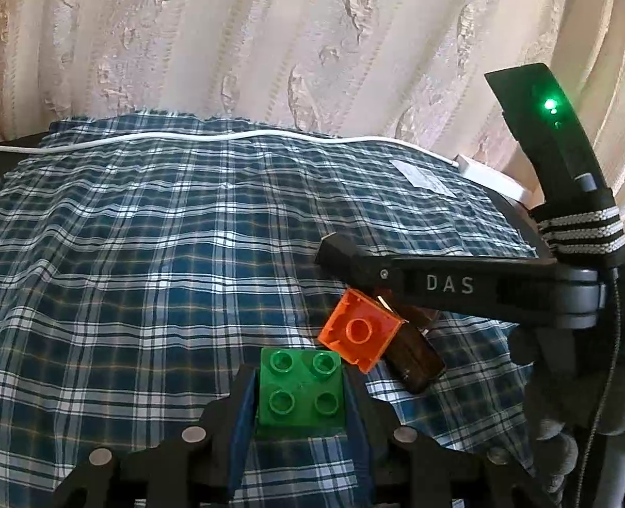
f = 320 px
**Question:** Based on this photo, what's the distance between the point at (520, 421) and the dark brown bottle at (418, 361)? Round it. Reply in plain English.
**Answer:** The 3D distance between the point at (520, 421) and the dark brown bottle at (418, 361) comes to 4 inches.

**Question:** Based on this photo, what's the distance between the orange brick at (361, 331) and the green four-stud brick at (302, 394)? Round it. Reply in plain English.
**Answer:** The 3D distance between the orange brick at (361, 331) and the green four-stud brick at (302, 394) comes to 2 inches.

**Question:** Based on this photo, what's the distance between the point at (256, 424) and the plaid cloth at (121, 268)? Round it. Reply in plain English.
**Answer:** The 3D distance between the point at (256, 424) and the plaid cloth at (121, 268) comes to 5 inches.

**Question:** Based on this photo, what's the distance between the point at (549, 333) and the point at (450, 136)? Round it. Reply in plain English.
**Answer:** The 3D distance between the point at (549, 333) and the point at (450, 136) comes to 19 inches.

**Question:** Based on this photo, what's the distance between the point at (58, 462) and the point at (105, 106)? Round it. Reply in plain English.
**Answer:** The 3D distance between the point at (58, 462) and the point at (105, 106) comes to 16 inches.

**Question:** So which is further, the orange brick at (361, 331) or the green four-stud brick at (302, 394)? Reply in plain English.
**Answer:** Between the orange brick at (361, 331) and the green four-stud brick at (302, 394), the object deeper in the scene is the orange brick.

